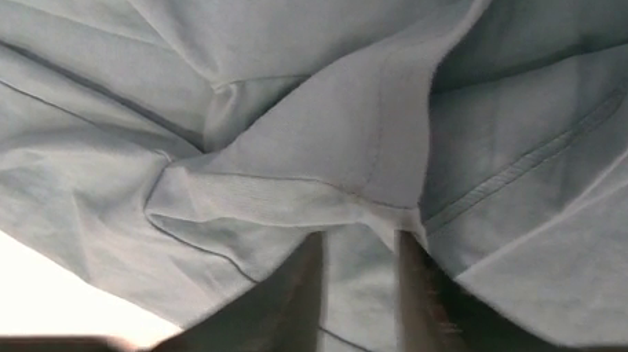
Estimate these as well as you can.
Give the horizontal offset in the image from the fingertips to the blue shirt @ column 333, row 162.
0.3 in to the left to line up with the blue shirt @ column 333, row 162.

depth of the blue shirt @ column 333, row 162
Somewhere near 6.8 in.

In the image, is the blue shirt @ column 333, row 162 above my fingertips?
Yes.

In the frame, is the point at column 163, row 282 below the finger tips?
Yes.

